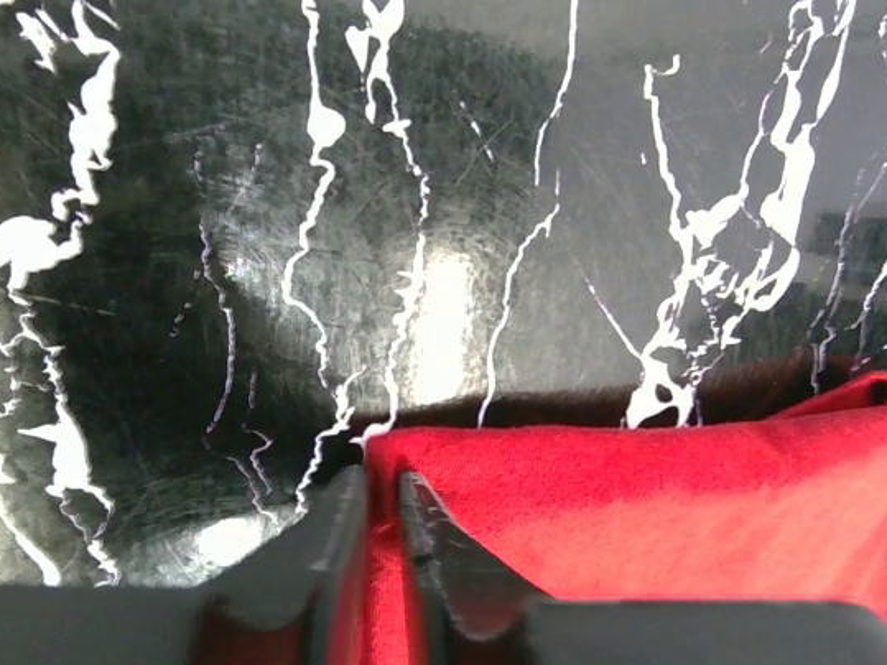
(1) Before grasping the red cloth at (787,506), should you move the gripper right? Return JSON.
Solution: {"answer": true}
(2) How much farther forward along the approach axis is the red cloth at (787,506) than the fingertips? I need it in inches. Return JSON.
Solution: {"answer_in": 0.8}
